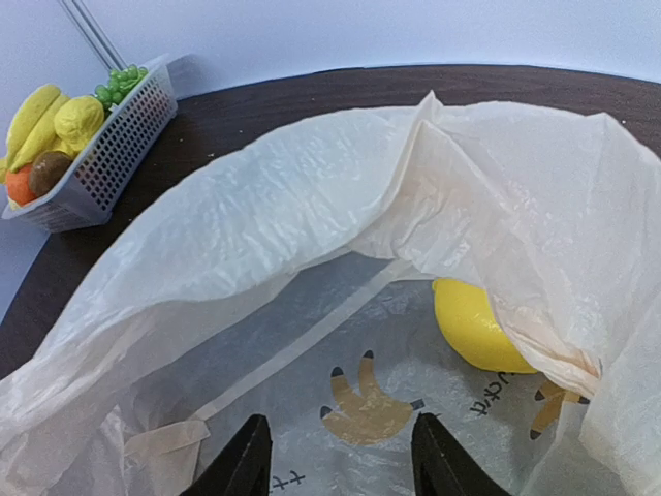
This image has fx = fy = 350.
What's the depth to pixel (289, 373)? About 22.3 centimeters
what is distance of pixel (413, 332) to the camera About 21.4 centimeters
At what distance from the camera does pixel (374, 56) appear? About 44.1 centimeters
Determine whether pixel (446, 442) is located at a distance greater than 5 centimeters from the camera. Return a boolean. True
